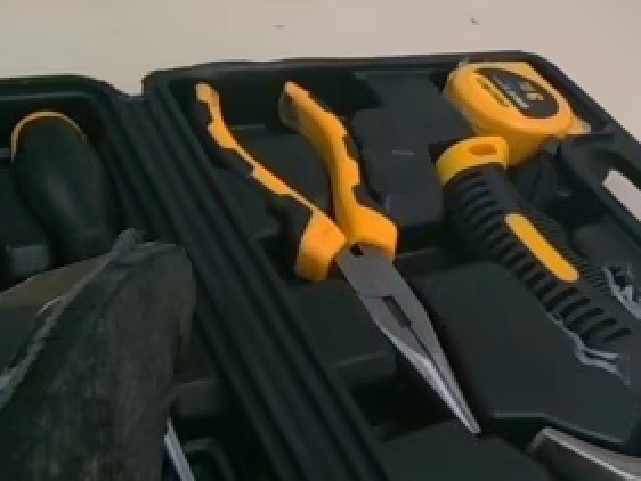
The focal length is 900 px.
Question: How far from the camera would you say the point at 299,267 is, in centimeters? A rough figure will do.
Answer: Around 28 centimeters.

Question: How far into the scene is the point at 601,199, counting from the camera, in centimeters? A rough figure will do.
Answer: Approximately 32 centimeters.

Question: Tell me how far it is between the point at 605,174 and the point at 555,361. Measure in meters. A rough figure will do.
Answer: 0.12 meters

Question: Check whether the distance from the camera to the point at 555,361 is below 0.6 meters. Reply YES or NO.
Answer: YES.

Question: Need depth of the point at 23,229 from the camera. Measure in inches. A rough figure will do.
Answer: Approximately 10 inches.

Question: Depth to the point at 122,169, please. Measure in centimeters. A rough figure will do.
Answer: Approximately 29 centimeters.

